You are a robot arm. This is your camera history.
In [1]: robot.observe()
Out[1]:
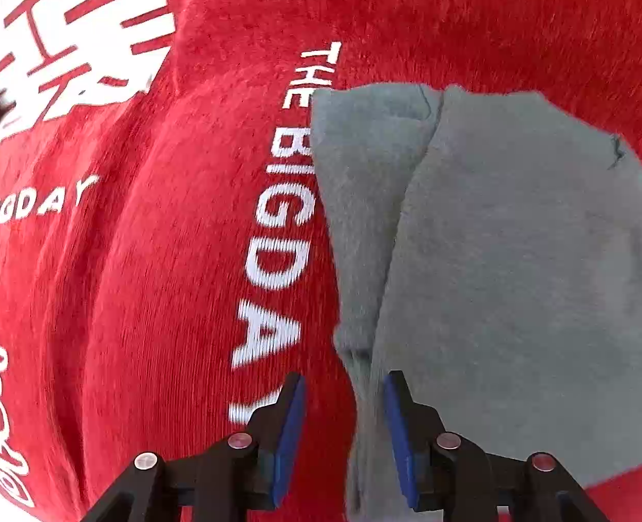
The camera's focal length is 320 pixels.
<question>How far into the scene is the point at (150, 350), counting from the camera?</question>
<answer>Approximately 15.4 cm.</answer>
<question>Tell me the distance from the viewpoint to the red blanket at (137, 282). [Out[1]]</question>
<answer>Approximately 17.2 cm.</answer>
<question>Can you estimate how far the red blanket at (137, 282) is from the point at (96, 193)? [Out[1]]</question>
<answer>Approximately 9.3 cm.</answer>
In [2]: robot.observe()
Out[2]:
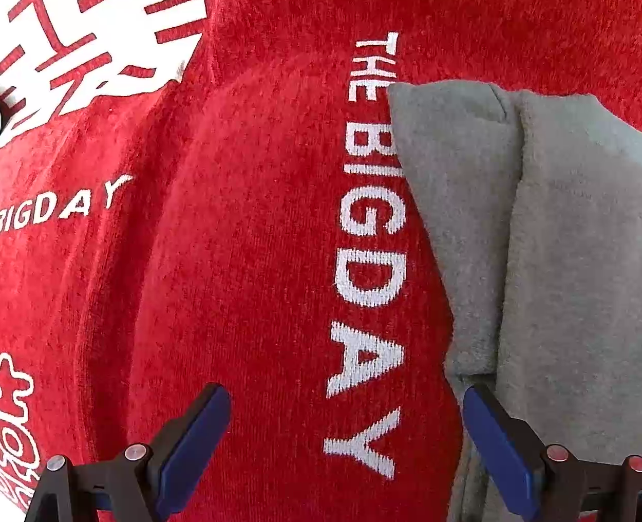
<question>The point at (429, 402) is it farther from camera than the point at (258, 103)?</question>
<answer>No.</answer>
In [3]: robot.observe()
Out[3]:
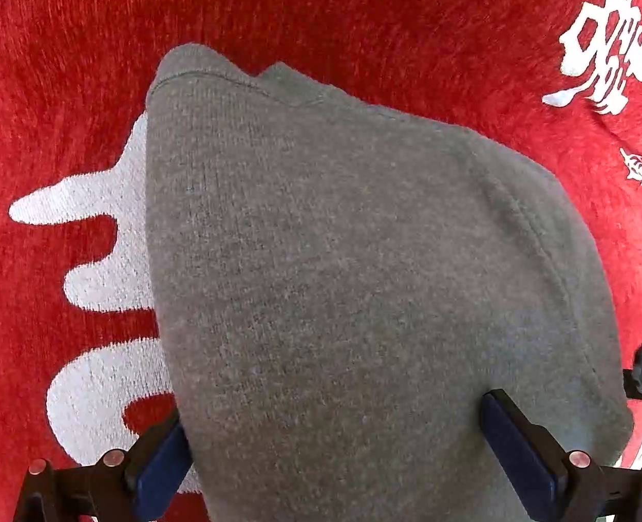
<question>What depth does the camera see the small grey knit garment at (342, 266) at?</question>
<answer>Approximately 9.1 cm.</answer>
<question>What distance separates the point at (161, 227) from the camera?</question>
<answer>Approximately 8.7 cm.</answer>
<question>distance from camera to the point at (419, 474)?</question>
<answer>Approximately 7.5 cm.</answer>
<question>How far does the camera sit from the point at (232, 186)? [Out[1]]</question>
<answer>Approximately 18.3 cm.</answer>
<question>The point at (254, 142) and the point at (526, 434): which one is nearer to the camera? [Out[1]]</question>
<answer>The point at (526, 434).</answer>
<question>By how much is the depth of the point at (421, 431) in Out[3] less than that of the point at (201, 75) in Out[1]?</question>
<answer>16.5 cm.</answer>
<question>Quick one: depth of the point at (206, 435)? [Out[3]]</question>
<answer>Approximately 7.0 cm.</answer>
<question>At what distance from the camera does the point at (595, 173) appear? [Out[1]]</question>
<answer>Approximately 17.4 cm.</answer>
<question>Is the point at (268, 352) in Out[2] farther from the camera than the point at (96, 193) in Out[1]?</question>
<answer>No.</answer>
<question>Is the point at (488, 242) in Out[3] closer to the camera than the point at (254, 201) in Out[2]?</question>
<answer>Yes.</answer>
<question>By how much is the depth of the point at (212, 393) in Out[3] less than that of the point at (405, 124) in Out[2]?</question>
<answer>8.0 cm.</answer>
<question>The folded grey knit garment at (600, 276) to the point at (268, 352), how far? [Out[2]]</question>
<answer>Approximately 17.7 cm.</answer>
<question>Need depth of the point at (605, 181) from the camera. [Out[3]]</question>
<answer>Approximately 27.2 cm.</answer>
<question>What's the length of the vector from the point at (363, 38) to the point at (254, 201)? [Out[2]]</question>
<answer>Approximately 16.2 cm.</answer>
